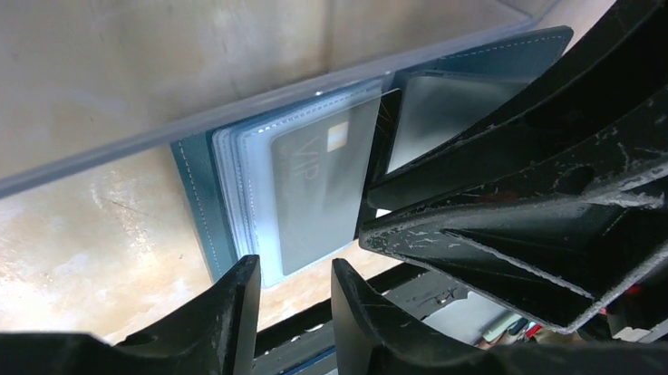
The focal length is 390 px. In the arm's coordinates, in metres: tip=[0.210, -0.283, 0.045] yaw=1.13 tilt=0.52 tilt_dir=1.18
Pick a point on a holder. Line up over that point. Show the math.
Holder: at (196, 194)
Going straight down, the gripper lands at: (269, 234)
Gap right in the picture ≈ -0.023 m
Gap up in the picture ≈ 0.025 m
Picture right, in the arm's axes = (cos(yaw), sin(yaw)) = (cos(1.13), sin(1.13)) = (0.427, 0.904)
Picture up, in the arm's axes = (-sin(yaw), cos(yaw)) = (-0.904, 0.427)
Move = gap right · picture right + gap up · picture up = -0.023 · (0.427, 0.904) + 0.025 · (-0.904, 0.427) = (-0.032, -0.010) m
New position = tip + move = (0.210, -0.283) + (-0.032, -0.010) = (0.178, -0.293) m
Distance to move = √((-0.032)² + (-0.010)²) = 0.034 m
Lined up to begin with (within 0.02 m)? 0.034 ≥ 0.02, so no
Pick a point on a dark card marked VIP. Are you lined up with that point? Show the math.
Dark card marked VIP: at (320, 190)
Going straight down, the gripper lands at: (269, 234)
Gap right in the picture ≈ 0.023 m
Gap up in the picture ≈ 0.015 m
Picture right, in the arm's axes = (cos(yaw), sin(yaw)) = (cos(1.13), sin(1.13)) = (0.427, 0.904)
Picture up, in the arm's axes = (-sin(yaw), cos(yaw)) = (-0.904, 0.427)
Move = gap right · picture right + gap up · picture up = 0.023 · (0.427, 0.904) + 0.015 · (-0.904, 0.427) = (-0.004, 0.027) m
New position = tip + move = (0.210, -0.283) + (-0.004, 0.027) = (0.206, -0.256) m
Distance to move = √((-0.004)² + 0.027²) = 0.027 m
Lined up (within 0.02 m)? 0.027 ≥ 0.02, so no
